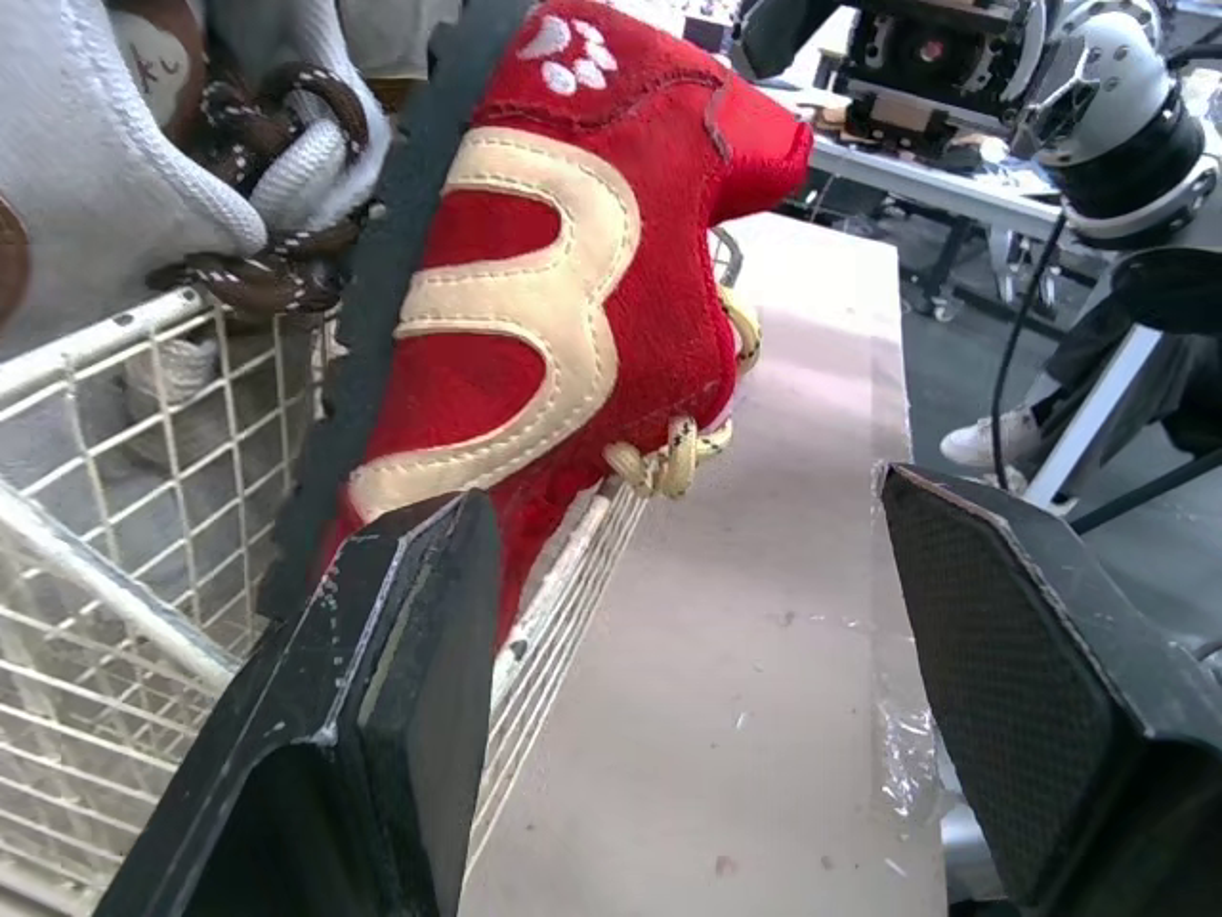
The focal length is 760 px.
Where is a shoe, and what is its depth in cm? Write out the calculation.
Location: (566, 352)
Endpoints: (421, 258), (720, 412)
Apparent size = √((720 − 421)² + (412 − 258)²) = 336 px
Actual size ≈ 5.8 cm
Distance = focal length × actual size ÷ apparent size = 760 × 5.8 ÷ 336 = 13.1 cm
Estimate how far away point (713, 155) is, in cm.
12.7
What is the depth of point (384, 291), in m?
0.131
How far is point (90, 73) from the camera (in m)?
0.109
